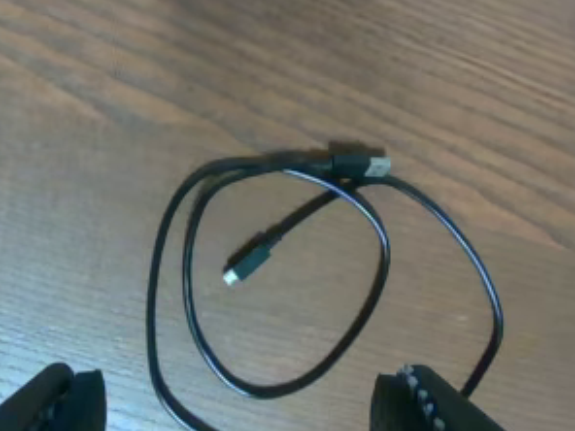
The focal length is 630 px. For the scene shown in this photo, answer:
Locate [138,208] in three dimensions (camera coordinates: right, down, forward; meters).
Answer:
(-0.076, -0.004, 0.316)

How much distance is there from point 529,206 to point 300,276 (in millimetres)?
143

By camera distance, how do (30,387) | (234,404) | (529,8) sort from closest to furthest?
(30,387), (234,404), (529,8)

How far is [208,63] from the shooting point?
325 millimetres

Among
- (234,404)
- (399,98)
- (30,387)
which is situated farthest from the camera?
(399,98)

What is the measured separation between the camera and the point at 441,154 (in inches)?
14.23

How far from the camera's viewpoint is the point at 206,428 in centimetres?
32.6

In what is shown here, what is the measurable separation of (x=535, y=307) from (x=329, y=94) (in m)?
0.17

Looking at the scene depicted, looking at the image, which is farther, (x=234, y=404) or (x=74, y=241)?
(x=234, y=404)

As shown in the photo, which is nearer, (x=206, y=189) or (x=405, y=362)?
(x=206, y=189)

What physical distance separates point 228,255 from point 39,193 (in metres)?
0.10

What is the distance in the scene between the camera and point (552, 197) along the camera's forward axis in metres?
0.38

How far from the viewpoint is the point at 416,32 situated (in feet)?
1.17

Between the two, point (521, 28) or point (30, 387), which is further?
point (521, 28)

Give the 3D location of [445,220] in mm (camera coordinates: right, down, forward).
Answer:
(87, 2, 360)

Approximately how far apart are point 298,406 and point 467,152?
16.9 centimetres

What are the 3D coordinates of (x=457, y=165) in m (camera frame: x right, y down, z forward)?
(0.095, -0.028, 0.364)

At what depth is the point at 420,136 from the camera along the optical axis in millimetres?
358

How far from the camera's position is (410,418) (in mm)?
90

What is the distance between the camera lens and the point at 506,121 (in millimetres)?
373

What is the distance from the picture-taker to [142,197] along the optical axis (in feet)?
1.04

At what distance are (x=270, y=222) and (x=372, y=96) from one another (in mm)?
90

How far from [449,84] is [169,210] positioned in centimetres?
17.4
